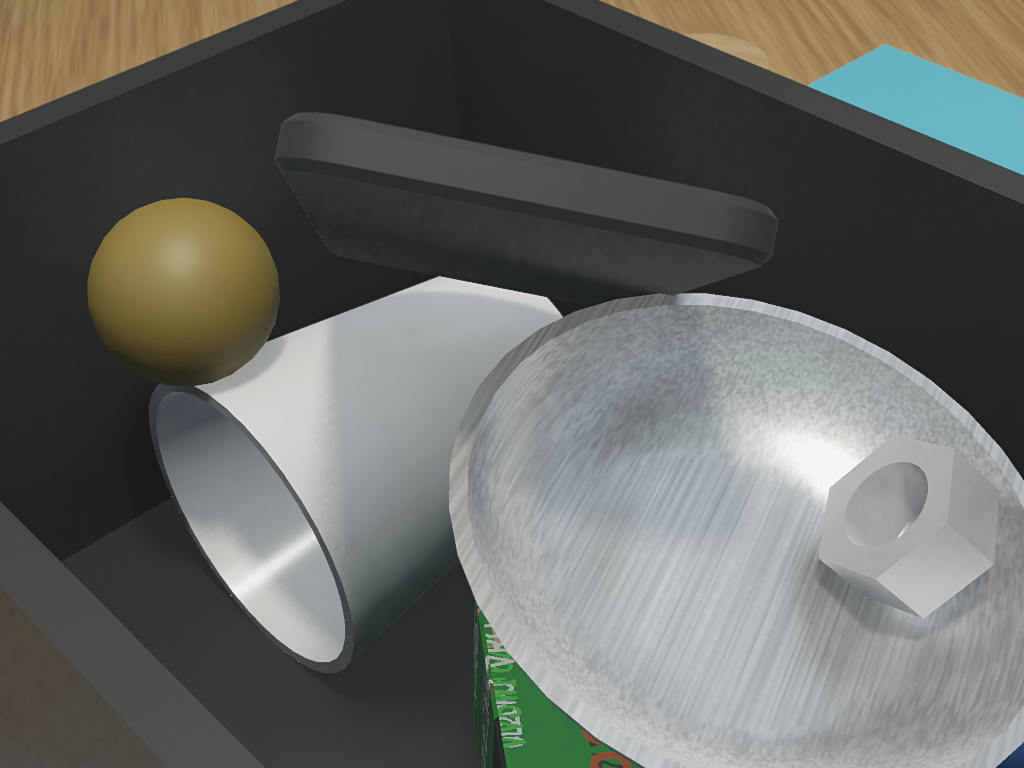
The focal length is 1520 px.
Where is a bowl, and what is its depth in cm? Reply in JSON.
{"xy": [707, 542], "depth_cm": 26.8}
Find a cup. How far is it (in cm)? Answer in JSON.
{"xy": [341, 459], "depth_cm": 32.0}
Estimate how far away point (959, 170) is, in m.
0.303
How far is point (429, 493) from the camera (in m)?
0.333
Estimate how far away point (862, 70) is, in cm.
48.8
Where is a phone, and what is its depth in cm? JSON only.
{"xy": [513, 214], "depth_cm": 20.5}
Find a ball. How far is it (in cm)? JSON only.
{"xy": [183, 292], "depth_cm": 30.3}
